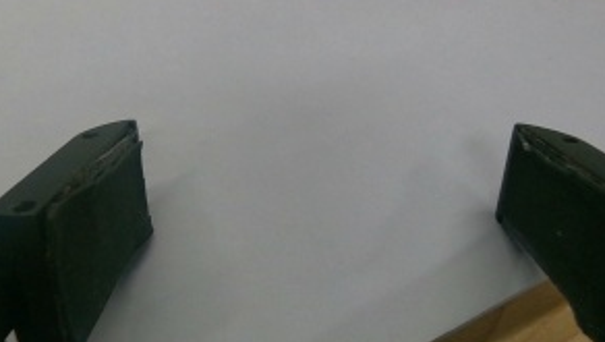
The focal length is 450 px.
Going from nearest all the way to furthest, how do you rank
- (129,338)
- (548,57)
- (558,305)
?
(129,338)
(558,305)
(548,57)

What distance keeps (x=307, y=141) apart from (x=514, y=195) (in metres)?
0.049

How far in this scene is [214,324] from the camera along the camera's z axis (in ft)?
0.295

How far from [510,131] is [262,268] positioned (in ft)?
0.243

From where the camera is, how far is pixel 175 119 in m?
0.117

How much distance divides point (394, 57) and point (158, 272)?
0.088m

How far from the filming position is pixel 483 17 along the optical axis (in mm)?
143

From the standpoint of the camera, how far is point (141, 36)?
0.133 meters

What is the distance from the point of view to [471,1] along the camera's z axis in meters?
0.147

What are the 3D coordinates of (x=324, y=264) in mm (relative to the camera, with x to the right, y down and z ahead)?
(5, 20, 97)

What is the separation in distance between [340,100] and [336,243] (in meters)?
0.042

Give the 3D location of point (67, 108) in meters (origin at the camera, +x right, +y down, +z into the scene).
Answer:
(-0.063, -0.017, 0.117)

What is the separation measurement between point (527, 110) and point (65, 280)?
0.382 ft

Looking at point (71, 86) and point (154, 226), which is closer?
point (154, 226)

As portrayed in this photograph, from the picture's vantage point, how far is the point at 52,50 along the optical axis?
12.9cm

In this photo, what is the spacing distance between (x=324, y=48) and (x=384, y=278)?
0.070m

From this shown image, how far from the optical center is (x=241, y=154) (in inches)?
4.39

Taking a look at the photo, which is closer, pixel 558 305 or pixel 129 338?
pixel 129 338

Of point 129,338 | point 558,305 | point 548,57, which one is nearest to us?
point 129,338

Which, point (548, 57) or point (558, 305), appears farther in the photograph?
point (548, 57)

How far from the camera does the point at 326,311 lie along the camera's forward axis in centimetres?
9.2

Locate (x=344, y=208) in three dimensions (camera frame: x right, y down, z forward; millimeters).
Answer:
(10, 9, 105)

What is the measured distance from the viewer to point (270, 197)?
10.5cm
